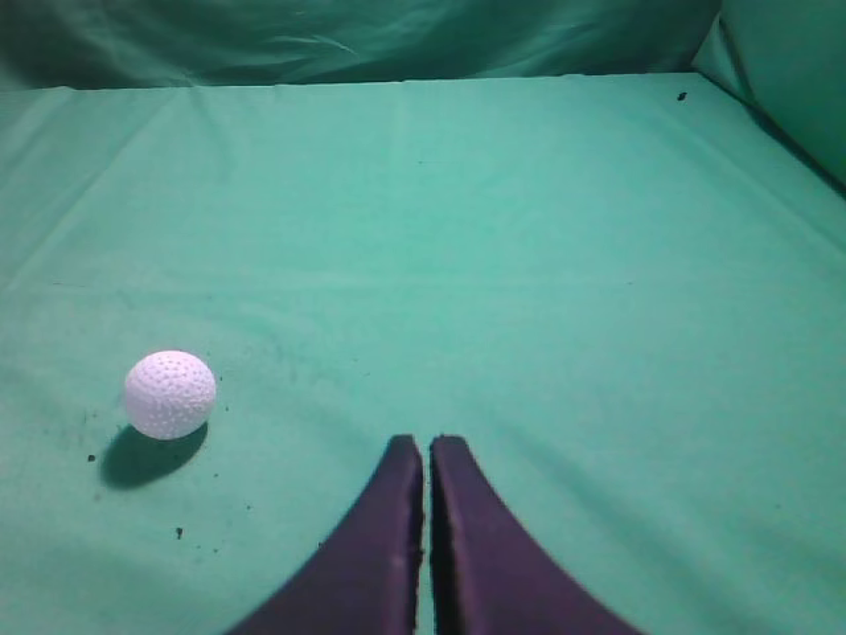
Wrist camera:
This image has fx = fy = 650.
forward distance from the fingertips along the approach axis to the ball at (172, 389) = 12.9 centimeters.
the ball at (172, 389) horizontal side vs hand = Left.
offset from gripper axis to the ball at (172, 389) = 9.8 centimeters to the left, 7.2 centimeters down.
